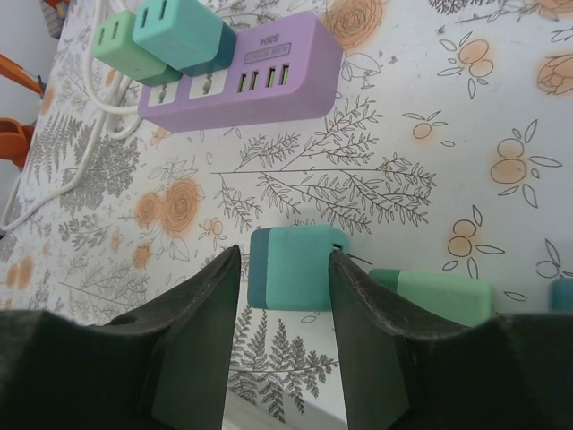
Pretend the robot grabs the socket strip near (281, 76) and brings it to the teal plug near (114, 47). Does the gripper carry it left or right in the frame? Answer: left
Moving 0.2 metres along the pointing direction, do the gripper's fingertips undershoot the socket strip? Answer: No
